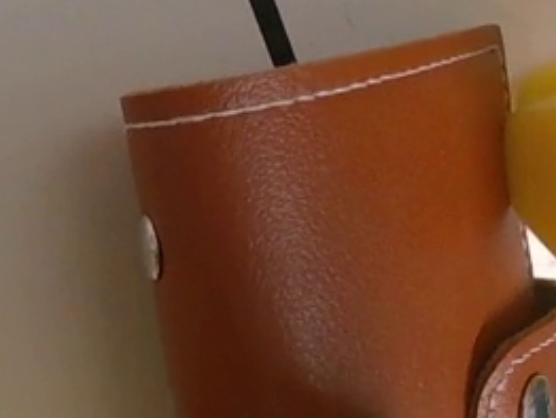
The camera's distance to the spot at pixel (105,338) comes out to 0.101 metres.
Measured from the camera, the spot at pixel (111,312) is 0.101 metres away.
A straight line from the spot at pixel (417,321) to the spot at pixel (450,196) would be 0.015 metres long.
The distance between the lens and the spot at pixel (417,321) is 0.092 metres.
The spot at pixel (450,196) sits 0.096 metres from the camera.
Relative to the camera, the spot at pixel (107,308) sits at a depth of 0.101 metres.
